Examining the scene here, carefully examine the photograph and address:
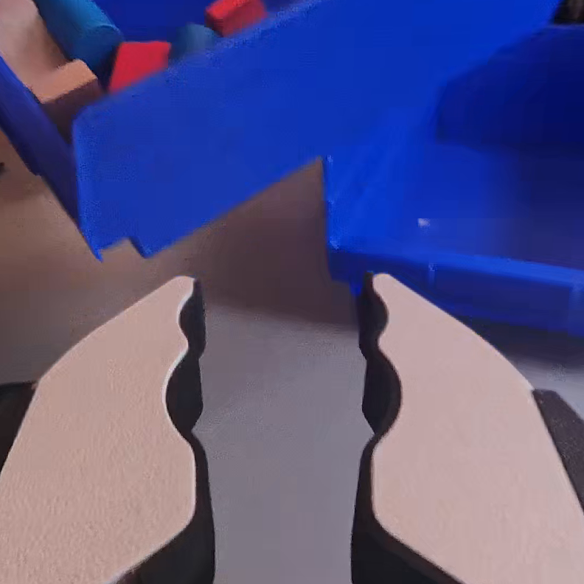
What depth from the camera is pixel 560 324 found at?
13.31 inches

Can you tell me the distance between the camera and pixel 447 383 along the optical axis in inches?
3.72

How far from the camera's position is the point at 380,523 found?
71mm

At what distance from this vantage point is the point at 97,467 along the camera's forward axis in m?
0.08

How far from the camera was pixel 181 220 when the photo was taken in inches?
10.51

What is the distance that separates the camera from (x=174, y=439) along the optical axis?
3.27 inches

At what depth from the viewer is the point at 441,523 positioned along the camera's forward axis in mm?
71

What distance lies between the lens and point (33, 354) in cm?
38.1

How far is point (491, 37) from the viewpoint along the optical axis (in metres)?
0.31

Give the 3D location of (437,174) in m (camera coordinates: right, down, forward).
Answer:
(0.128, -0.100, 0.534)
